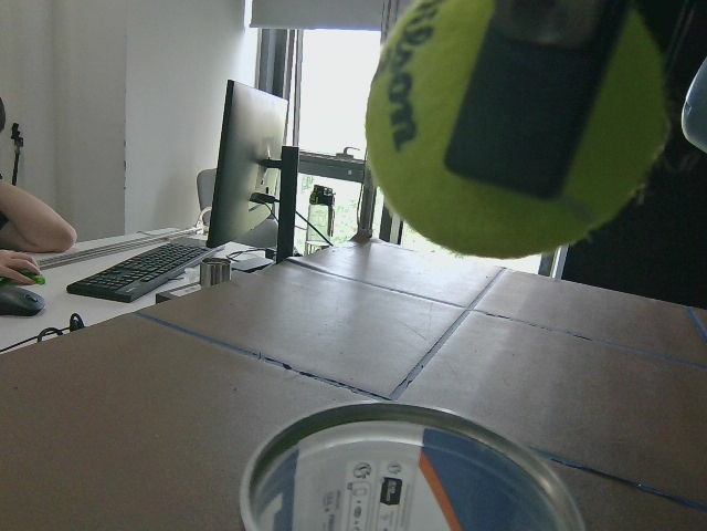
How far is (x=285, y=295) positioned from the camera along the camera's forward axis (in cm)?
89.0

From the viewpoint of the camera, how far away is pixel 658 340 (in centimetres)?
89.0

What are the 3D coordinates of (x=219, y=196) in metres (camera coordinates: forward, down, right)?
(1.151, -0.161, -0.302)

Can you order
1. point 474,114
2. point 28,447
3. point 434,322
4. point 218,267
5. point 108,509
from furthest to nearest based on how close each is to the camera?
1. point 218,267
2. point 434,322
3. point 28,447
4. point 108,509
5. point 474,114

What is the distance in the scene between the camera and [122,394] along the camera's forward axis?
0.526m

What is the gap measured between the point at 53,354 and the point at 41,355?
0.012 meters

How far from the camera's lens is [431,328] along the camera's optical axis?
823 millimetres

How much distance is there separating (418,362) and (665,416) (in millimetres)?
303

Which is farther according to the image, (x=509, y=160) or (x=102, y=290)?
(x=102, y=290)

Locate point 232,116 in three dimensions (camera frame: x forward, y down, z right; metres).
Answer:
(1.142, -0.337, -0.270)

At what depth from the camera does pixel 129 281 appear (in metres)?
1.117

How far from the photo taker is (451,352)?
73.3cm

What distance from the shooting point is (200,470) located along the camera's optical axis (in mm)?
427

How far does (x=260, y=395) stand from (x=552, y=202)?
18.54 inches

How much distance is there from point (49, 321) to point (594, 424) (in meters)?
0.884

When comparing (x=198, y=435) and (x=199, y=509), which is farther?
(x=198, y=435)

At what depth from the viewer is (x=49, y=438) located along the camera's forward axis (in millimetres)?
444

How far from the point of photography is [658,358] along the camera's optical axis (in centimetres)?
80.2

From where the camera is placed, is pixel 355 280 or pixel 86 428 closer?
pixel 86 428

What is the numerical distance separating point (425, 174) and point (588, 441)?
1.647 ft

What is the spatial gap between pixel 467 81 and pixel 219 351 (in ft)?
1.878

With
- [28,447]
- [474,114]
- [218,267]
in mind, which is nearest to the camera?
[474,114]

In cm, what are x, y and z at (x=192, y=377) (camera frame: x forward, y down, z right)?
(57.6, 12.2, -18.1)
